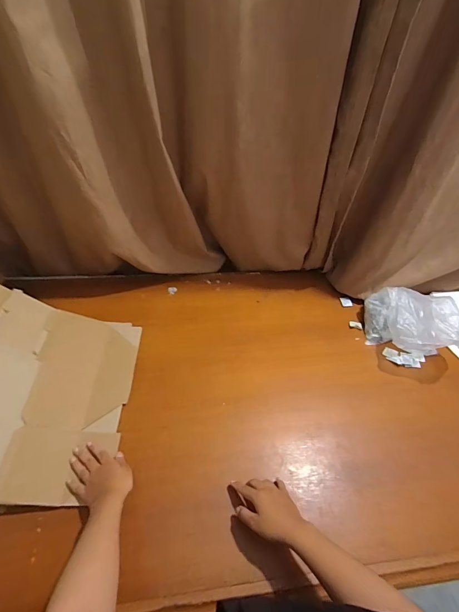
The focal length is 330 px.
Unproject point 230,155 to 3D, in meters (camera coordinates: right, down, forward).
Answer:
(0.003, -0.307, 0.689)

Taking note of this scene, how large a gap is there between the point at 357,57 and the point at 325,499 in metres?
0.784

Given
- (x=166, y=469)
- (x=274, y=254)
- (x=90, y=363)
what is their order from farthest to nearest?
(x=274, y=254) → (x=90, y=363) → (x=166, y=469)

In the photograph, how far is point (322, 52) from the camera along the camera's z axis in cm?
55.5

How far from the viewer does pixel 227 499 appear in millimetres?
586

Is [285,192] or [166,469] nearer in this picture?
[166,469]

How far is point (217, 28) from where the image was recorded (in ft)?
1.752

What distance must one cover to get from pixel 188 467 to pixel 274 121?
68.8 cm

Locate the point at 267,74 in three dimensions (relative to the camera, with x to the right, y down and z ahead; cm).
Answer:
(6.7, -39.3, 57.6)

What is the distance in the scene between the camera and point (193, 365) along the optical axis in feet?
2.576

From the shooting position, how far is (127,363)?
0.759 m

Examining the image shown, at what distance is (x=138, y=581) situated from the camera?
493 mm

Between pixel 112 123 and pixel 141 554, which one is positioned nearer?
pixel 141 554

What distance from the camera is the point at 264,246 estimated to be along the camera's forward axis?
89.5cm

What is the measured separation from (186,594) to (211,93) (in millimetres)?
838

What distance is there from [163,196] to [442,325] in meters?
0.692

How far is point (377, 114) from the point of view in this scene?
23.71 inches

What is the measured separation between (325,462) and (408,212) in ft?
1.846

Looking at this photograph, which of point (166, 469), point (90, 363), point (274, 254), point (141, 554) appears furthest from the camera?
point (274, 254)

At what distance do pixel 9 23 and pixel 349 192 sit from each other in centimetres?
63.0

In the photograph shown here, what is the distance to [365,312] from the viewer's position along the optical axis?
863 millimetres

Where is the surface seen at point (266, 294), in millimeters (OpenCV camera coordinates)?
(110, -31, 946)

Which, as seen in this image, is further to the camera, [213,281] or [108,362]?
[213,281]
